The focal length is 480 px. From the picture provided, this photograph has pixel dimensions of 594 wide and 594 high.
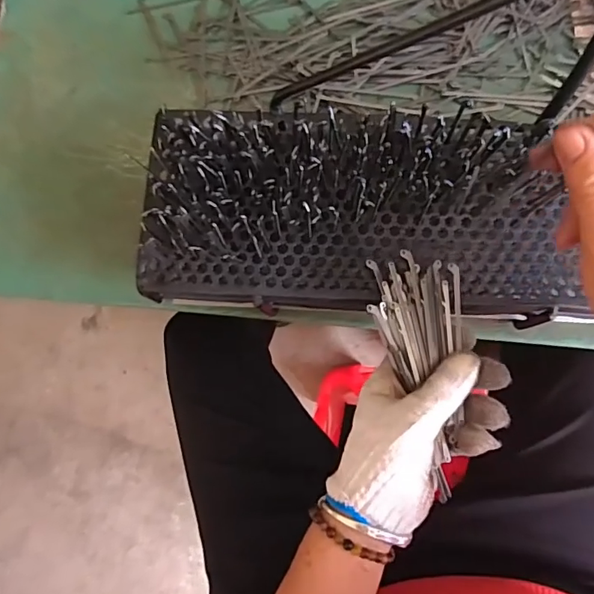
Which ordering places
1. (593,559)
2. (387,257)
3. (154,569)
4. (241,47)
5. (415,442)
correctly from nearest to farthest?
(415,442) → (387,257) → (593,559) → (241,47) → (154,569)

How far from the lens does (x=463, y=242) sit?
1.133 feet

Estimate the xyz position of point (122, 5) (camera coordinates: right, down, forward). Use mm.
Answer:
(-178, -301, 505)

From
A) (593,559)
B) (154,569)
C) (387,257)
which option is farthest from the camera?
(154,569)

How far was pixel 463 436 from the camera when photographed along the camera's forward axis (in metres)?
0.306

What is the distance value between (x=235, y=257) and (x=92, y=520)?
94.5 centimetres

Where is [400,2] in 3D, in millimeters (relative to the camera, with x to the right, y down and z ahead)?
(102, -289, 462)

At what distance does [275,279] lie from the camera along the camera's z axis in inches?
13.86

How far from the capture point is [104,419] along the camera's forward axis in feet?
3.778

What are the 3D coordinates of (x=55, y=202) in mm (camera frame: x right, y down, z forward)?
(-230, -91, 475)

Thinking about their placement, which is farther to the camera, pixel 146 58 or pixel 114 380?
pixel 114 380

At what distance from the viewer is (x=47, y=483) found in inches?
41.74

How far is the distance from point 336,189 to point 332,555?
0.246 metres

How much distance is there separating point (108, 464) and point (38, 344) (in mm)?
309

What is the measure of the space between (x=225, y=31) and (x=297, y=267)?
285mm

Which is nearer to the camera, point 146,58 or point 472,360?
point 472,360

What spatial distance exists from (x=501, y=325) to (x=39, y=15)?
1.809 ft

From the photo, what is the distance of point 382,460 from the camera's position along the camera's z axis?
0.934 feet

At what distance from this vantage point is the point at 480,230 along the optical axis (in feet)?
1.138

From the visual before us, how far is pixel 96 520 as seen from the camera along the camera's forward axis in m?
1.050

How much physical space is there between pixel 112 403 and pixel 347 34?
0.923 meters

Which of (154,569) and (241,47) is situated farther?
(154,569)

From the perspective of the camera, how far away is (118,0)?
506mm
